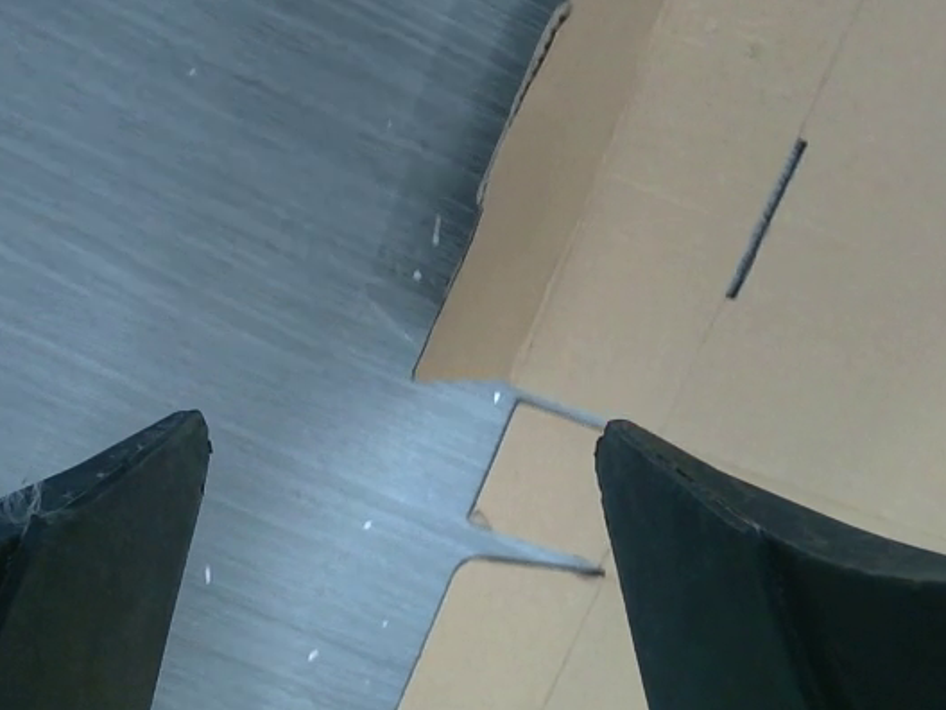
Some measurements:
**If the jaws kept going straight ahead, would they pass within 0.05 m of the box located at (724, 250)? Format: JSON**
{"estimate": false}

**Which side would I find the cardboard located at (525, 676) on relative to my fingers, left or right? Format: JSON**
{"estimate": "right"}

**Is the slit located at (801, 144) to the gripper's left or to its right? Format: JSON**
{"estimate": "right"}

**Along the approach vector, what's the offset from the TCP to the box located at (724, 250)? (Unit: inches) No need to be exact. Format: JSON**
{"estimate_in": 4}

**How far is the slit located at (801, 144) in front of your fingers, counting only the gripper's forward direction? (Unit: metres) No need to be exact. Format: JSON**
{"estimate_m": 0.13}

